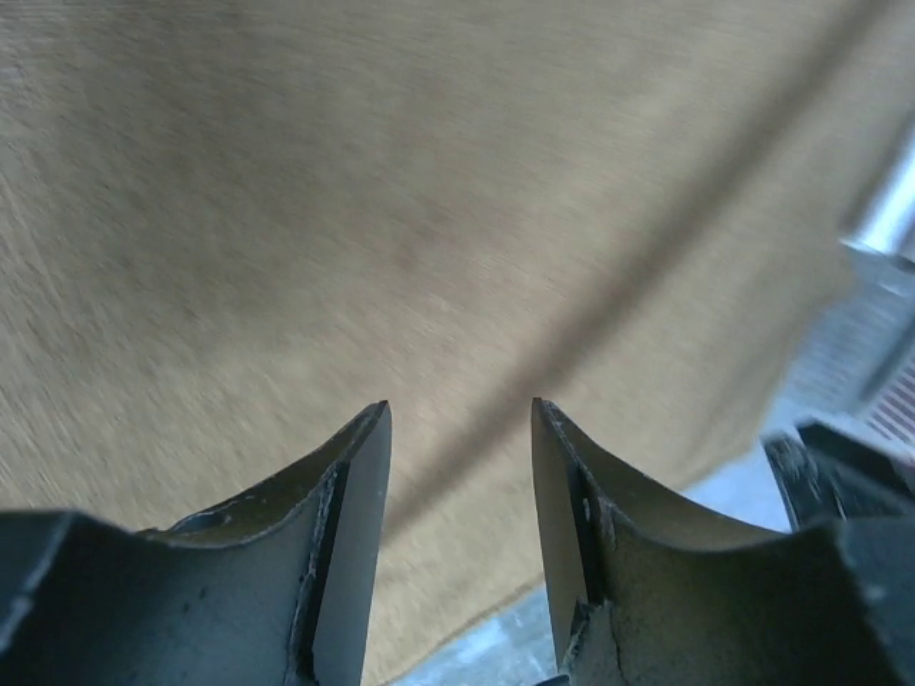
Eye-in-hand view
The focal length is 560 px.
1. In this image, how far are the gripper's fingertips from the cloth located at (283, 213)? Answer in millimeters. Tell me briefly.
The distance separating the cloth located at (283, 213) from the fingertips is 67 mm.
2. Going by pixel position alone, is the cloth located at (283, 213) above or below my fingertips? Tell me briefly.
In the frame, the cloth located at (283, 213) is above the fingertips.
